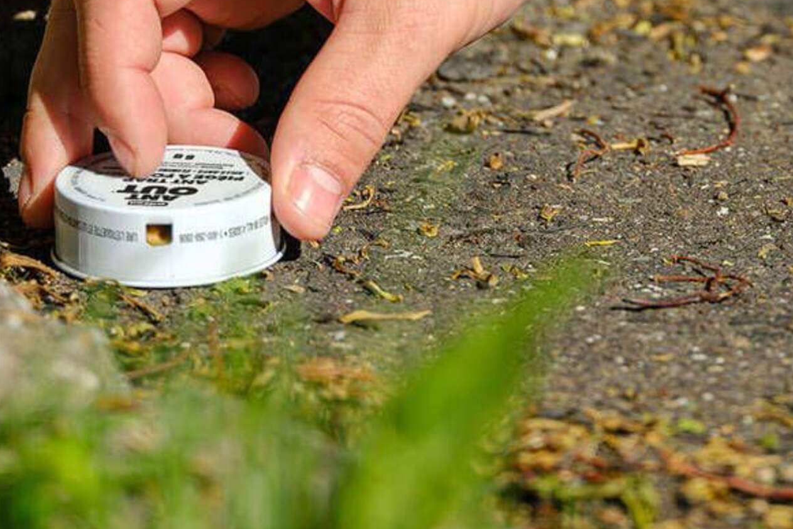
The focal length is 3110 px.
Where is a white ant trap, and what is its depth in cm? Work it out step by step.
Pixel: (166, 219)
Edges: (53, 223), (270, 214)
Size in pixels = √((270 - 53)² + (223 - 214)²) = 217 px
True size ≈ 5.3 cm
Distance from the camera = focal length × true size / size in pixels = 3110 × 5.3 / 217 = 76.0 cm
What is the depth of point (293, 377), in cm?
70.8
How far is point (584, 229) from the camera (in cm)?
80.9
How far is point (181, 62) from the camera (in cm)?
81.0
